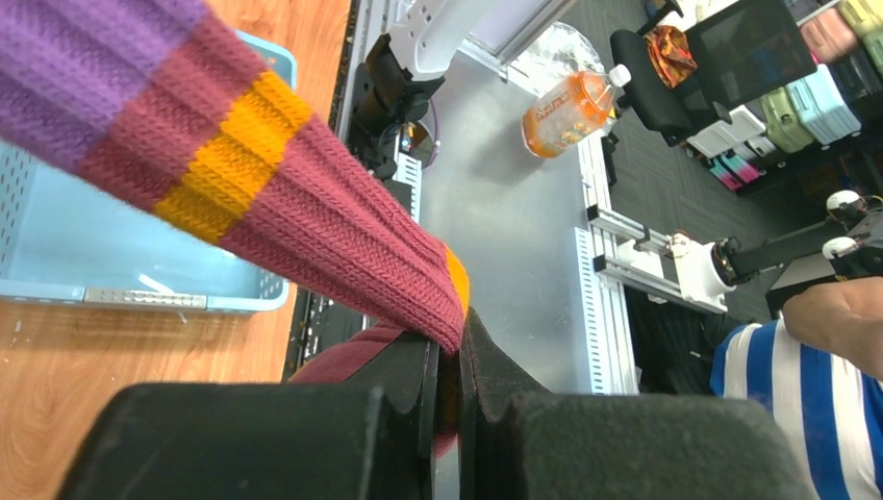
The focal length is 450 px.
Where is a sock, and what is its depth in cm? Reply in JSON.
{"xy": [145, 103], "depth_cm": 6.3}
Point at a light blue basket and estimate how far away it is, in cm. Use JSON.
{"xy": [90, 254], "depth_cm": 39.5}
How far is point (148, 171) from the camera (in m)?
0.065
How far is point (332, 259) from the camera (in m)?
0.086
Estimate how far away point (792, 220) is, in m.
4.550
